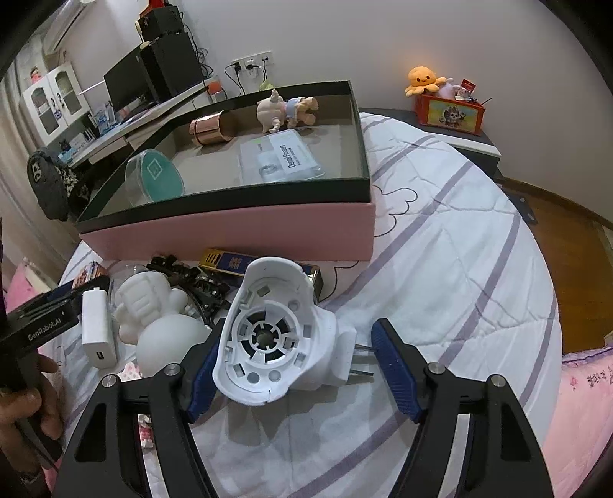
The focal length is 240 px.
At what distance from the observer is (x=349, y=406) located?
0.317 feet

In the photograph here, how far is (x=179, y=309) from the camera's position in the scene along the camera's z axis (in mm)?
111

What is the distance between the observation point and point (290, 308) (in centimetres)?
9.4

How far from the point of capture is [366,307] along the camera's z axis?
0.126 meters

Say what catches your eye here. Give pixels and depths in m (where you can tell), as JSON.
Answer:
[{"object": "figurine", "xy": [153, 307], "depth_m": 0.100}, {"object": "white charger", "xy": [98, 326]}]

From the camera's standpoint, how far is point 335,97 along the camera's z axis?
247mm

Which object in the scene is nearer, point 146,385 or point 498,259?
point 146,385

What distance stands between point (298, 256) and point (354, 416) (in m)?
0.099

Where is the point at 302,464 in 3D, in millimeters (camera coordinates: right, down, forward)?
(0, 97, 82)

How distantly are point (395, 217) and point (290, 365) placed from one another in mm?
125

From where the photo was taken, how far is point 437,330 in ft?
0.356

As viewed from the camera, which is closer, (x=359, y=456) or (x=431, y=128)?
(x=359, y=456)

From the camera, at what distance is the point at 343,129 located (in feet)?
0.824

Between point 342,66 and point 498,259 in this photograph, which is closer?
point 498,259

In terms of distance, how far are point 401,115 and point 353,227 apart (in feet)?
3.891

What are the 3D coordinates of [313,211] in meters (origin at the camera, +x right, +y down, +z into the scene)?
(0.006, -0.026, 0.117)

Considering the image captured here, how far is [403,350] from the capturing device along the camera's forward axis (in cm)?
8.1

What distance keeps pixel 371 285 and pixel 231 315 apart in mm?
82
